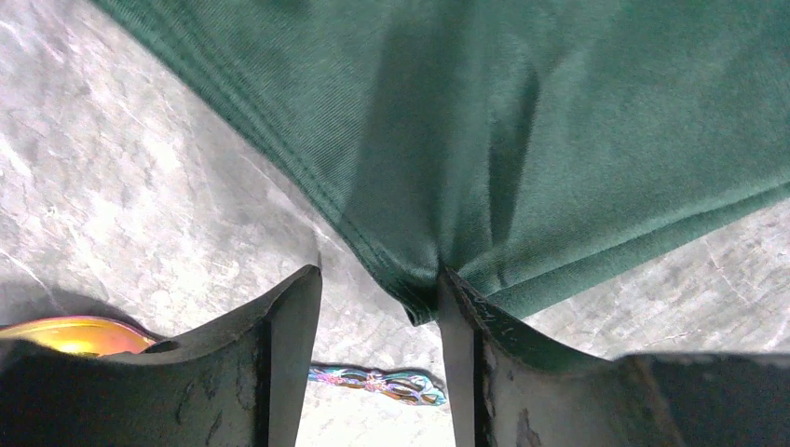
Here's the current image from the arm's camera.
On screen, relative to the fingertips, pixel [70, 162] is higher.
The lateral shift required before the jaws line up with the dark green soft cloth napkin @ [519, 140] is 4 centimeters to the right.
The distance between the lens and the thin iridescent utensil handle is 19 centimeters.
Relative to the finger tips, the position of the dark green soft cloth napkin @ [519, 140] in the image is higher.
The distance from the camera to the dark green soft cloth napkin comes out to 12 centimeters.
